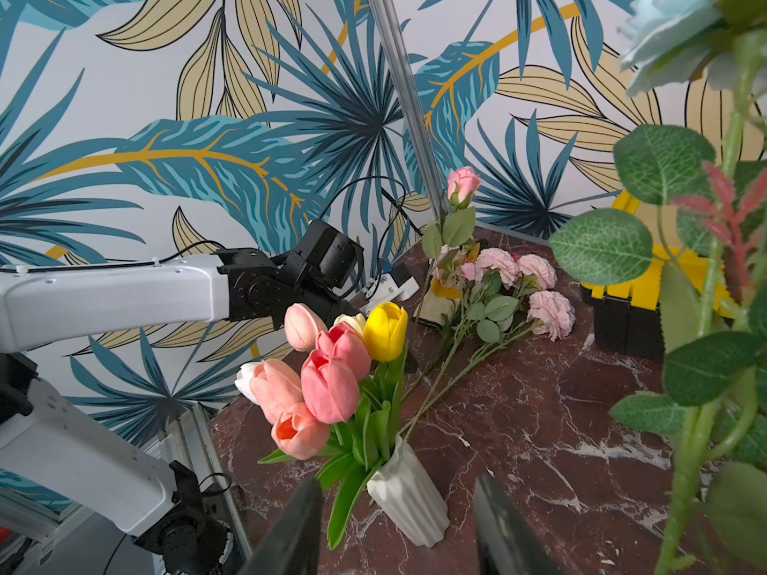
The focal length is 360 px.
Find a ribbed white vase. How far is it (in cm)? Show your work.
Location: (402, 490)
Edge pixels: (387, 515), (430, 479)
Size in pixels = sqrt((430 - 387)^2 + (515 - 479)^2) = 56 px
Physical size ≈ 5.6 cm
Distance from the camera = focal length * physical size / size in pixels = 360 * 5.6 / 56 = 36.0 cm
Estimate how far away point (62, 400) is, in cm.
37.0
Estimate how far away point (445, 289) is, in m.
0.731
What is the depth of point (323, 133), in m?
0.750
